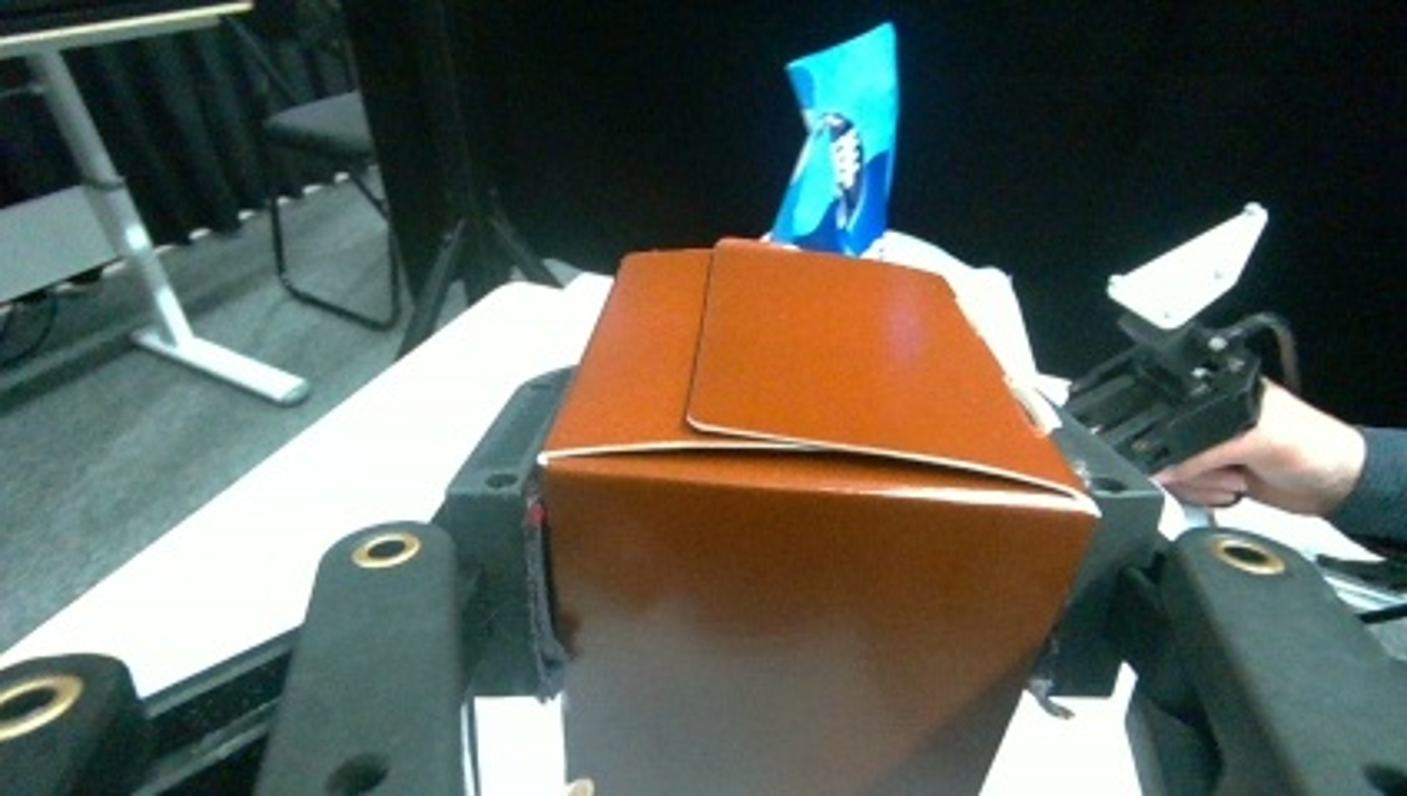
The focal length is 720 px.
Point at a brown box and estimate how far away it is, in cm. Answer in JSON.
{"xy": [824, 509], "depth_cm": 6.9}
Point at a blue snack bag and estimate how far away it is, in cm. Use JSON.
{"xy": [834, 217], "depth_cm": 29.1}
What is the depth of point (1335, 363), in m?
1.055
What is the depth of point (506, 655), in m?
0.080
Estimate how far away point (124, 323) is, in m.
1.702
